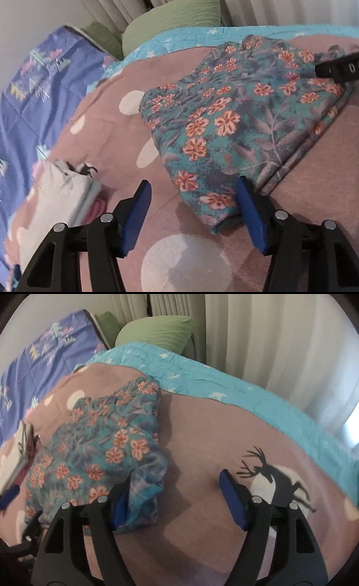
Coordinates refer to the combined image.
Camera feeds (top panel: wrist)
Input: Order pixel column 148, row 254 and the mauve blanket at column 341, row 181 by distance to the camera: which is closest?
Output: the mauve blanket at column 341, row 181
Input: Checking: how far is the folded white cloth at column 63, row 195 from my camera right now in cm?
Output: about 20.8 cm
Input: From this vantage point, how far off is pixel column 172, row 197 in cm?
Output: about 13.5 cm
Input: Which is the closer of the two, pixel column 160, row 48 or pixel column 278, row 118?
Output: pixel column 278, row 118
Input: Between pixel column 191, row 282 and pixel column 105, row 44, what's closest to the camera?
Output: pixel column 191, row 282
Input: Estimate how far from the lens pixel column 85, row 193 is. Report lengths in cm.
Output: about 19.7 cm
